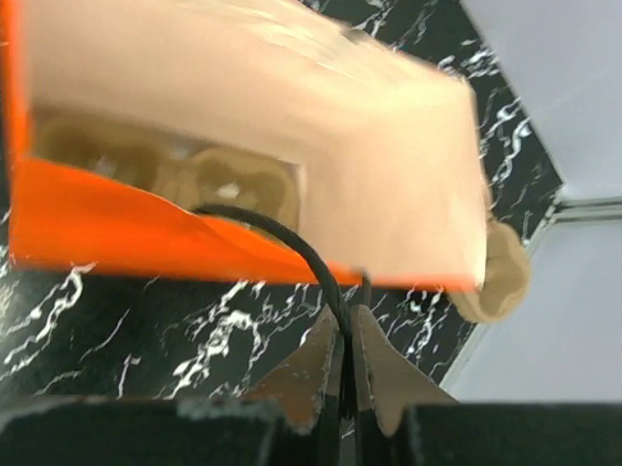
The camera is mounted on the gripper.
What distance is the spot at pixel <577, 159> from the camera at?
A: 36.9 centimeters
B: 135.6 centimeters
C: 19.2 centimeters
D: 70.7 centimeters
D
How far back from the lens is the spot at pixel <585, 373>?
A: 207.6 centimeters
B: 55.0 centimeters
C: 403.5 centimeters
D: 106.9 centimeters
B
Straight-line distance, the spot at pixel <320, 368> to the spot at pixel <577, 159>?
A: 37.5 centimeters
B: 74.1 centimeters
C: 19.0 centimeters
B
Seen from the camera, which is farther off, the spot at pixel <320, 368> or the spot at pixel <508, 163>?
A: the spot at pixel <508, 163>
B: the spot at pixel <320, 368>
A
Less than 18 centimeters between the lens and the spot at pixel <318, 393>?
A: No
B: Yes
B
